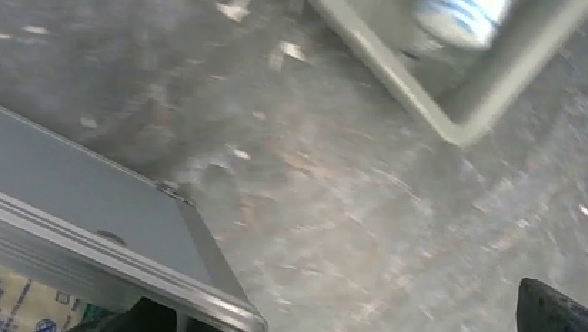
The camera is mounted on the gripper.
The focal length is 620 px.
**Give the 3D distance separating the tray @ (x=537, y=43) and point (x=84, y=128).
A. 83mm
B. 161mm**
B

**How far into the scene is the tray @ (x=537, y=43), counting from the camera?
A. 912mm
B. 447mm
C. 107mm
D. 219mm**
D

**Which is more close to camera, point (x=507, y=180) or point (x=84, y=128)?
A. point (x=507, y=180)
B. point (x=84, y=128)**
B

